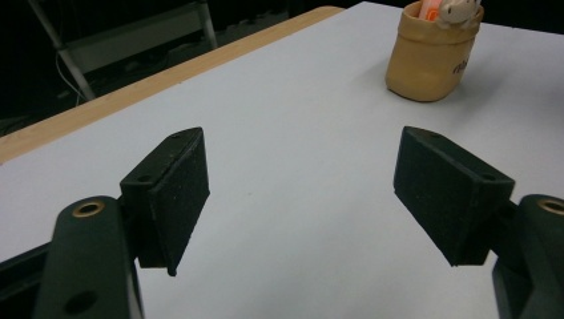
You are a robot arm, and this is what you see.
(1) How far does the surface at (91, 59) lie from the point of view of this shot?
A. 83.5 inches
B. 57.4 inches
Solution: B
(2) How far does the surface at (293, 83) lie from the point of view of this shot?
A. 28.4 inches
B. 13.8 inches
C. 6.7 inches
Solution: B
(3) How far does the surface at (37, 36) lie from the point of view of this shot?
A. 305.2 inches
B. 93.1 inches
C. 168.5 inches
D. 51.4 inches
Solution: D
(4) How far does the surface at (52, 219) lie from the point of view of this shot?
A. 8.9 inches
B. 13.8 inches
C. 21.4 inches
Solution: A
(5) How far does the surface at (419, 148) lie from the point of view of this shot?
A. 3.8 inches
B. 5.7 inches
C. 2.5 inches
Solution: A
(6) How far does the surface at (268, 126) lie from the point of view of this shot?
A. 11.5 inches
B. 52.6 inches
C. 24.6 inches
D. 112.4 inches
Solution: A
